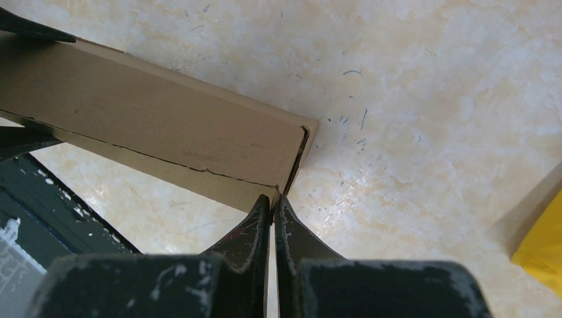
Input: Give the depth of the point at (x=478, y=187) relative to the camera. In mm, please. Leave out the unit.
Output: 322
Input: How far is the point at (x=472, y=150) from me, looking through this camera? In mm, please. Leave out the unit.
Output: 318
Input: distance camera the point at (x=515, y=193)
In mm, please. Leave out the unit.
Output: 317
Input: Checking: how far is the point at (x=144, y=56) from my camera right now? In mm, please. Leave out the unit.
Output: 357
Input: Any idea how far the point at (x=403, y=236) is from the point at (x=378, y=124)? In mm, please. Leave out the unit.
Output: 138
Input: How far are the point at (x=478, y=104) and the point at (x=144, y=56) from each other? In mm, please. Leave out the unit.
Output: 396
